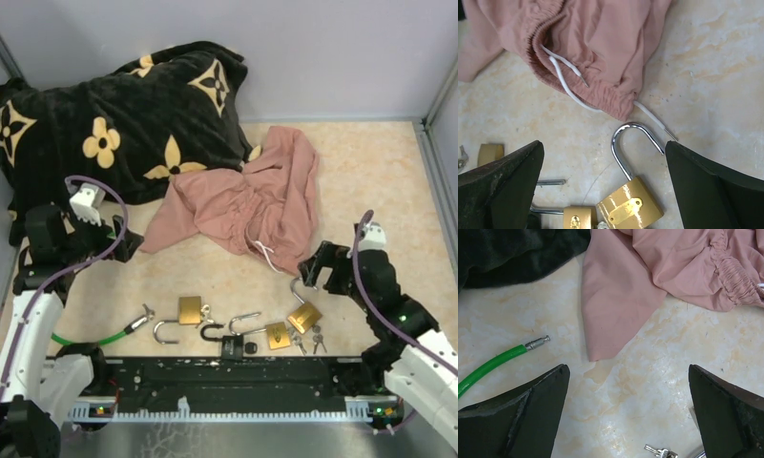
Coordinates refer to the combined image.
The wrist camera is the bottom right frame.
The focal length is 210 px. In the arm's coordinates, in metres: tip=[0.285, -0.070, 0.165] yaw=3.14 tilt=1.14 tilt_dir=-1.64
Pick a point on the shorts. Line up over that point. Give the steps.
Shorts: pixel (690, 272)
Going straight down, the gripper lands at: (611, 385)
Gap right in the picture ~ 0.115 m
Gap up in the picture ~ 0.171 m
Picture right, in the arm's axes = (cos(yaw), sin(yaw)) = (cos(3.14), sin(3.14)) = (-1.000, 0.002)
Picture up, in the arm's axes = (-sin(yaw), cos(yaw)) = (-0.002, -1.000)
Move = gap right * picture right + gap up * picture up = 0.115 * (-1.000, 0.002) + 0.171 * (-0.002, -1.000) = (-0.115, -0.171) m
Target = tip + move = (0.285, -0.070) + (-0.115, -0.171) = (0.170, -0.241) m
Length of the move = sqrt((-0.115)**2 + (-0.171)**2) = 0.206 m
Lined up before moving (within 0.02 m)? 0.206 >= 0.02, so no
